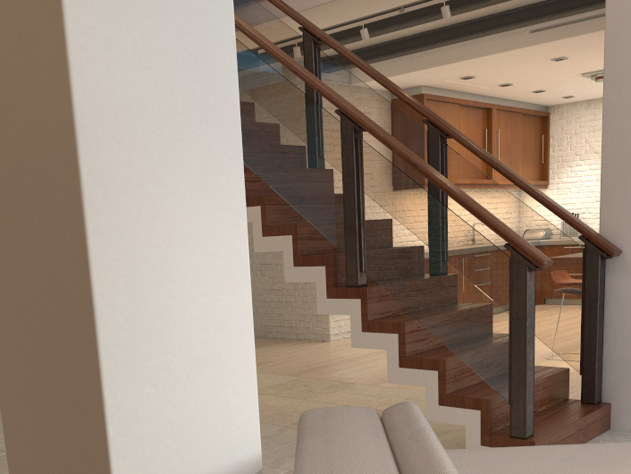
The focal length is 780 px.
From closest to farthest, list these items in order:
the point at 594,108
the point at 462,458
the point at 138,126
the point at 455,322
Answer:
the point at 138,126
the point at 462,458
the point at 455,322
the point at 594,108

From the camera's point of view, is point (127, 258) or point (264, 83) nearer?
point (127, 258)

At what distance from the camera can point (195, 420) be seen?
1702 millimetres

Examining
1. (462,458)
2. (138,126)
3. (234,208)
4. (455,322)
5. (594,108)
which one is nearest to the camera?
(138,126)

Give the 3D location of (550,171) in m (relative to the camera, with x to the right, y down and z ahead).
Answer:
(3.42, -0.91, 12.13)

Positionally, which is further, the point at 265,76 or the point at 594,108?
the point at 594,108

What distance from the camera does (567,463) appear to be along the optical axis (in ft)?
7.73

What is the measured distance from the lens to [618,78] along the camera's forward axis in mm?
4609

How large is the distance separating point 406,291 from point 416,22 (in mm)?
3408

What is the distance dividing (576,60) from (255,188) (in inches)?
194

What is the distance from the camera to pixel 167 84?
1.70 meters

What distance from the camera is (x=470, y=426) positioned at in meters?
4.07

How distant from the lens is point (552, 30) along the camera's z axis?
25.6 ft

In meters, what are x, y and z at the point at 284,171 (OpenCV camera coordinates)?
(-0.19, -0.39, 4.91)

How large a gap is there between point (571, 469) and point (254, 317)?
295 inches

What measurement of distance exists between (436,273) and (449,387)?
0.62 m

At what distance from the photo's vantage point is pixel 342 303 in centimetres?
459

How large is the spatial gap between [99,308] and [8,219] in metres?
0.35

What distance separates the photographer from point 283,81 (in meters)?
4.89

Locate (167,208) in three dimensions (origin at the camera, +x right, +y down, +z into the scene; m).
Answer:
(-0.31, -0.06, 1.68)

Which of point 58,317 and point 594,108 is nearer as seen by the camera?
point 58,317

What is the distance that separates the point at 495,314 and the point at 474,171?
1.33 m

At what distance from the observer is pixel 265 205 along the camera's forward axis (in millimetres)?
4963
